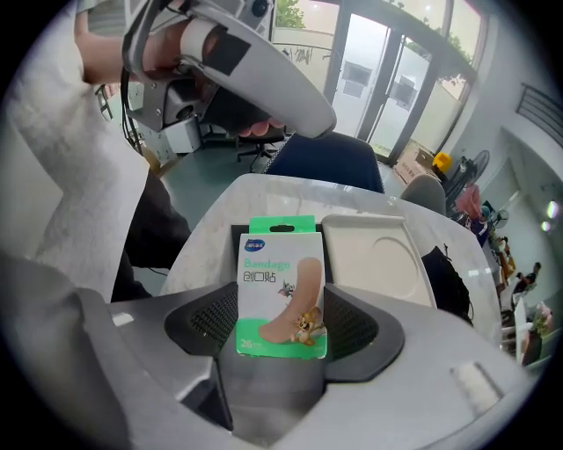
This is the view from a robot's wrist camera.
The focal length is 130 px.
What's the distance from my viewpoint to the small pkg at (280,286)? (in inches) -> About 3.7in.
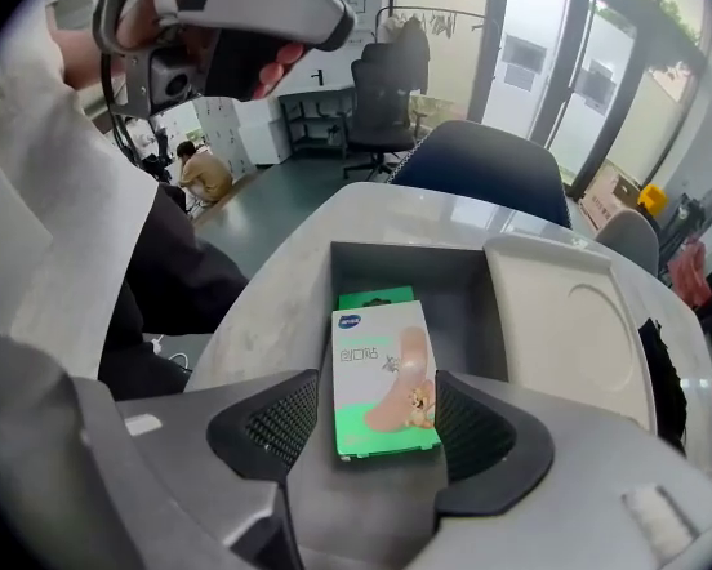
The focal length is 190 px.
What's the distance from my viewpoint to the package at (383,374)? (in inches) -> About 4.9in.
